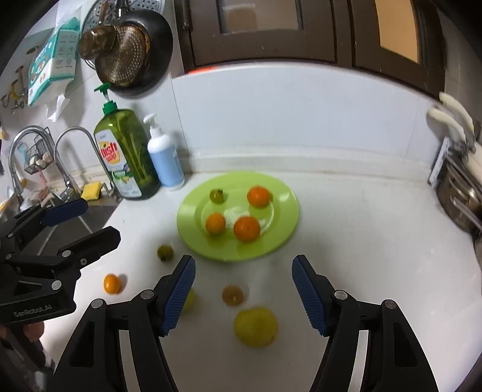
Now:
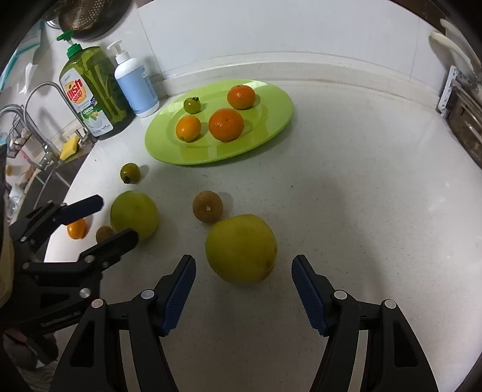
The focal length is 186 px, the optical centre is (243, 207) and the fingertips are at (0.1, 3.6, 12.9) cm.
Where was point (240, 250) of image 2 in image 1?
[257, 330]
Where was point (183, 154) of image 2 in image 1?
[212, 248]
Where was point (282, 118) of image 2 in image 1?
[290, 223]
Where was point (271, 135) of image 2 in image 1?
[281, 241]
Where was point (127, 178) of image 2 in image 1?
[164, 257]
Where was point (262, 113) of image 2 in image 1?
[275, 213]
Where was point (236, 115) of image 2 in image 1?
[255, 222]
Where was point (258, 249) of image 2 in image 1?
[267, 328]
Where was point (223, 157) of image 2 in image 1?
[244, 258]
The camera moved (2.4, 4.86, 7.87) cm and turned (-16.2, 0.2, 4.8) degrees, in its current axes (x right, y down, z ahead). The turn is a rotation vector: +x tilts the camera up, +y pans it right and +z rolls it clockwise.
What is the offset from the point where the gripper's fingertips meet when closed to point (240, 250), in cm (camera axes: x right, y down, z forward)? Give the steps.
Same point in image 1: (257, 330)
Lens distortion: too large to triangulate
Depth by eye ≈ 10.9 cm
Right of the camera = (x - centre x) × depth / focal length = (240 - 243) × 10.9 / 186 = -0.2 cm
Down from the camera = (y - centre y) × depth / focal length = (250 - 207) × 10.9 / 186 = 2.5 cm
Offset = (right, down, depth) - fingertips = (-0.2, 2.5, 10.9) - (0.1, 3.6, 12.9) = (-0.3, -1.1, -2.0) cm
Between the fingers? maybe
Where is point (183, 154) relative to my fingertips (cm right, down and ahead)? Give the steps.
Same point in image 1: (212, 248)
Lens distortion: too large to triangulate
Depth by eye ≈ 20.5 cm
Right of the camera ≈ -7.1 cm
Down from the camera ≈ -6.2 cm
Offset = (right, down, depth) - fingertips = (-7.1, -6.2, 20.5) - (0.1, 3.6, 12.9) = (-7.2, -9.8, 7.6) cm
Between the fingers? no
